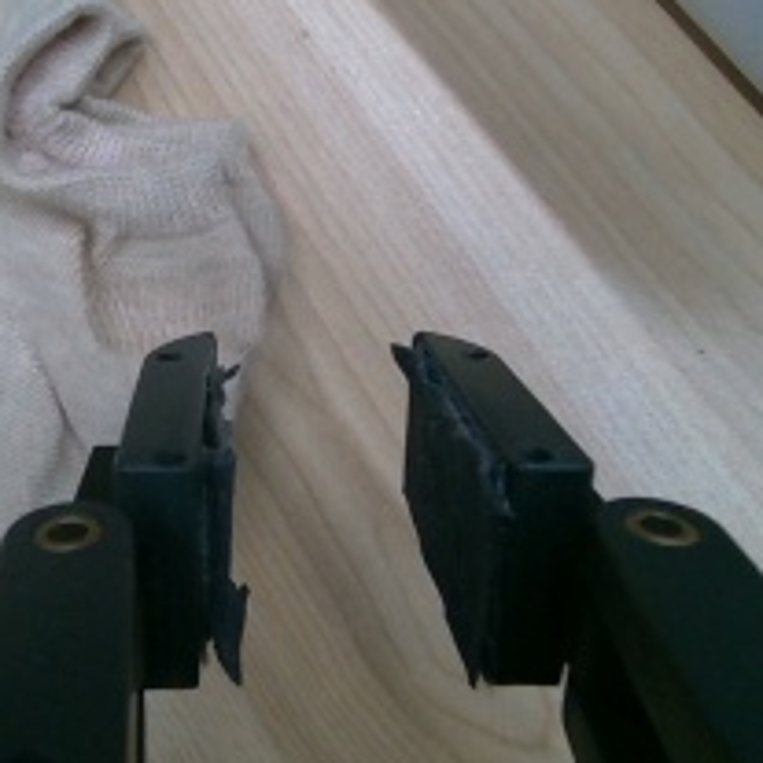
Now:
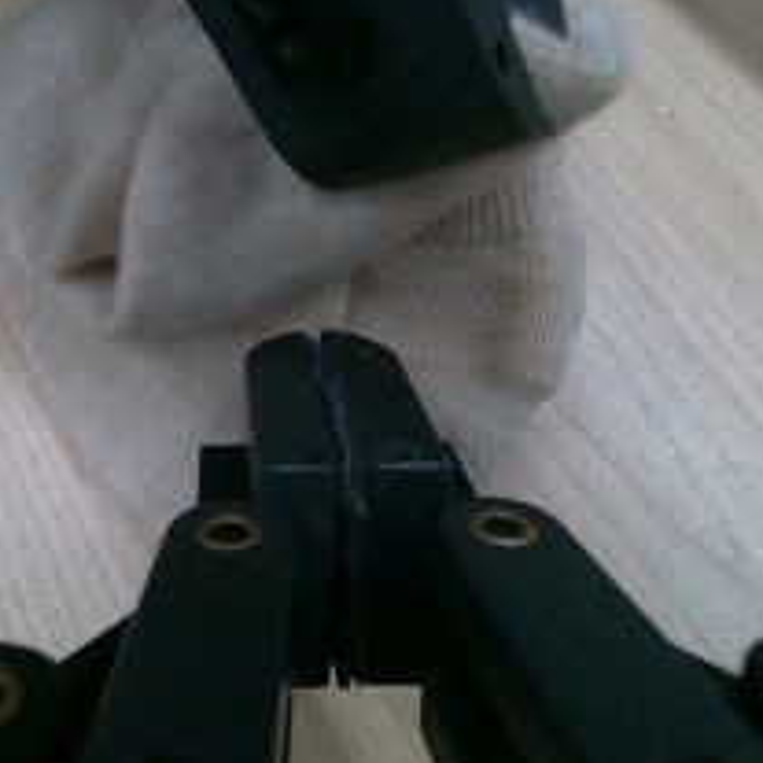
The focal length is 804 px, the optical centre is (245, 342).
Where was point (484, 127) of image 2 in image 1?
moved
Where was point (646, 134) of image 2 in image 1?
[287, 53]
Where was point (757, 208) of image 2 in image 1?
[364, 116]
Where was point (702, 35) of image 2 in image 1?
out of view
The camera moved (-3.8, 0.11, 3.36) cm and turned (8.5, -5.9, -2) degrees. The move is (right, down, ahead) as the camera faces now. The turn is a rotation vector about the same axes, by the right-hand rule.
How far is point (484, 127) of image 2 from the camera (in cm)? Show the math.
Match in image 1: it moved, so can't triangulate
Depth ~ 6.5 cm
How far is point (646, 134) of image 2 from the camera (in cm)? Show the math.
Match in image 1: (287, 53)
Lens distortion: small
With the camera's turn undone = (287, 53) rotated by (-8.5, 5.9, 2) degrees = (375, 182)
Shift in x = 375 - 646 = -271 px
Pixels from centre = 375 - 245 = 130 px
Depth = (focal length * move right - pixels from centre * move ahead) / shift = (804 * (-3.8) - 130 * 3.36) / (-271) = (-3055.2 - 436.8) / (-271) = -3492 / (-271) = 12.9 cm
